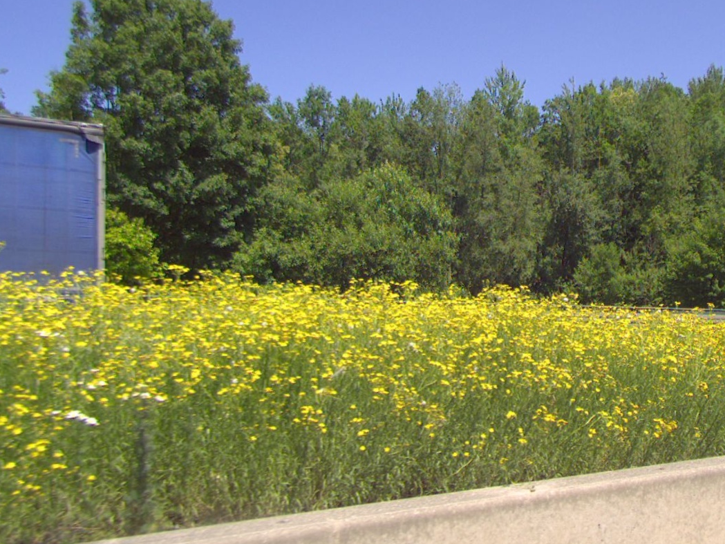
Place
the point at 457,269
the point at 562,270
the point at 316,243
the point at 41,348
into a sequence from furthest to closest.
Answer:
1. the point at 457,269
2. the point at 562,270
3. the point at 316,243
4. the point at 41,348

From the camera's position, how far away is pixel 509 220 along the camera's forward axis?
5059cm

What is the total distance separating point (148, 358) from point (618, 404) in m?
1.95

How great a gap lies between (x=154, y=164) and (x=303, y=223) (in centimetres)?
1387

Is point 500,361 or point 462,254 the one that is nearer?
point 500,361

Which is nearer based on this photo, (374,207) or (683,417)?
(683,417)

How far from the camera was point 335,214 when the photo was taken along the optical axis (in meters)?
26.5

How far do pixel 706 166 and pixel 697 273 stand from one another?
20.3m

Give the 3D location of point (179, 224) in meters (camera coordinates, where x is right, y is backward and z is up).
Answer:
(-3.12, -12.46, 0.78)

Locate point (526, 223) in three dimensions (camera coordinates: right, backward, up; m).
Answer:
(14.07, -56.99, 3.98)

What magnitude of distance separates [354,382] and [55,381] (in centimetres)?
97

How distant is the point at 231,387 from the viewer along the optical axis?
2.62 meters

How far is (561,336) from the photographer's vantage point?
3.17 m

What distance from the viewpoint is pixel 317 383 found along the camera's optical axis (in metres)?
2.57

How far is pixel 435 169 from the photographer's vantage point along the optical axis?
63304 mm

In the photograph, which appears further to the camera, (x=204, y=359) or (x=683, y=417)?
(x=683, y=417)

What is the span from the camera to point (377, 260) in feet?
80.0

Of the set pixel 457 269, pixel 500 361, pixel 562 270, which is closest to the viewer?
pixel 500 361

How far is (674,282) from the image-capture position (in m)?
44.7

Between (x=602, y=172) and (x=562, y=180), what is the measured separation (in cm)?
969

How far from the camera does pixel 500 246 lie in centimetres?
4887

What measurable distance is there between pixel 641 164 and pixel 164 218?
48.9 meters

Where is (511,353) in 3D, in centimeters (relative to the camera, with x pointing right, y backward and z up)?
(66, -293, -34)
